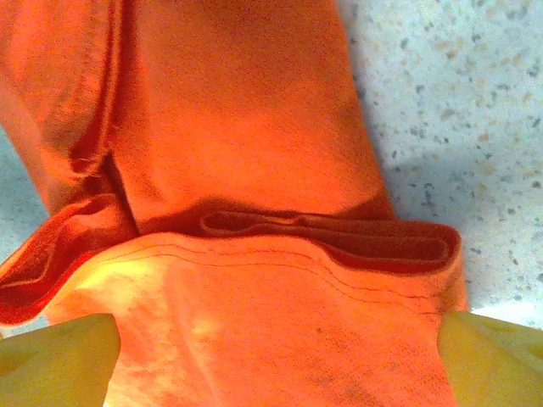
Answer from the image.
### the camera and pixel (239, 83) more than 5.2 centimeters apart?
Yep.

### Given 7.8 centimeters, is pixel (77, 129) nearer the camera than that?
Nope.

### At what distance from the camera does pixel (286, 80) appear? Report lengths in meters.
0.116 meters.

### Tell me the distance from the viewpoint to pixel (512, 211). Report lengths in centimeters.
10.8 centimeters.

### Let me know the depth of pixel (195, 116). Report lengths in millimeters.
130 millimeters.

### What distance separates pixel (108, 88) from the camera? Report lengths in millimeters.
149 millimeters.

